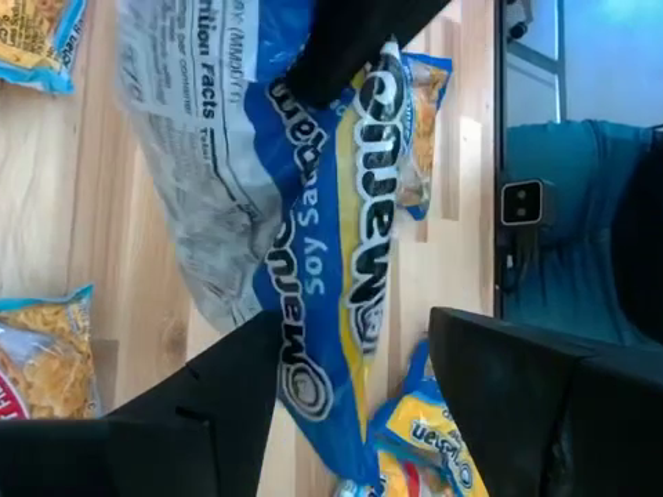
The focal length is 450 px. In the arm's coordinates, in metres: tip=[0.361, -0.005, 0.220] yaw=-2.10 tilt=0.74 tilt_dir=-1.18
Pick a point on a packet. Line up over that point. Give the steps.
Packet: at (8, 40)
Spot straight below the gripper: (353, 330)
Gap right in the picture ≈ -0.105 m
Gap up in the picture ≈ 0.154 m
Picture right, in the arm's axes = (cos(yaw), sin(yaw)) = (cos(-2.10), sin(-2.10)) = (-0.505, -0.863)
Picture up, in the arm's axes = (-sin(yaw), cos(yaw)) = (0.863, -0.505)
Move = gap right * picture right + gap up * picture up = -0.105 * (-0.505, -0.863) + 0.154 * (0.863, -0.505) = (0.186, 0.013) m
New position = tip + move = (0.361, -0.005) + (0.186, 0.013) = (0.547, 0.008) m
Distance to move = sqrt(0.186^2 + 0.013^2) = 0.186 m
Lined up to begin with (within 0.02 m)? 0.186 >= 0.02, so no
